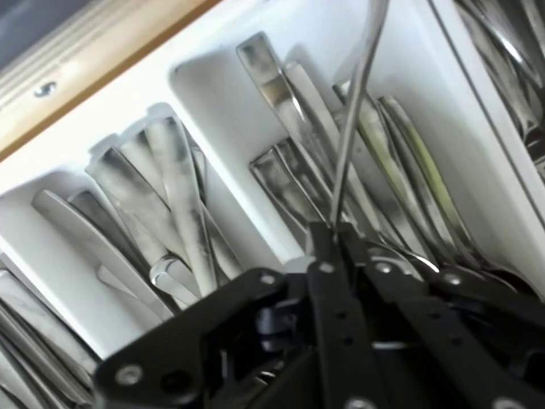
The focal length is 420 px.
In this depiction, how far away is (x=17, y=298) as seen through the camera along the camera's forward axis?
24.9 centimetres

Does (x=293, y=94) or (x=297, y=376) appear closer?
(x=297, y=376)

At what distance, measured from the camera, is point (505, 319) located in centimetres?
10.8

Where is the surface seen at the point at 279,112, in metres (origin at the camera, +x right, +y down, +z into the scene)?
(0.004, -0.053, 0.239)

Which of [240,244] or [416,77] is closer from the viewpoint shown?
[416,77]

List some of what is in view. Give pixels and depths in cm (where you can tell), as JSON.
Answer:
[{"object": "spoon", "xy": [352, 113]}, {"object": "loose cutlery", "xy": [280, 105], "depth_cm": 23.8}]

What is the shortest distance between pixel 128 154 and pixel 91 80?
0.07 m

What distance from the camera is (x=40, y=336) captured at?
0.856 ft

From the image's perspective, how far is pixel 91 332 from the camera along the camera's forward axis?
0.23m

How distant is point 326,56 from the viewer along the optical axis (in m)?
0.23

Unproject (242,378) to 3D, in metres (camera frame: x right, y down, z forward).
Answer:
(-0.008, 0.047, 0.113)

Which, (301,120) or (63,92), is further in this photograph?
(301,120)

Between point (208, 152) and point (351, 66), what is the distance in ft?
0.31

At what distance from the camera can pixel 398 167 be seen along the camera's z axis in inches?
9.60

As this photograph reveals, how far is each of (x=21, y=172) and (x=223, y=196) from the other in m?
0.11

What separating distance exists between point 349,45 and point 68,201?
18.6 cm

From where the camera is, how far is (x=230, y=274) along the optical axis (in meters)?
0.25

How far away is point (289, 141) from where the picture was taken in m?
0.24
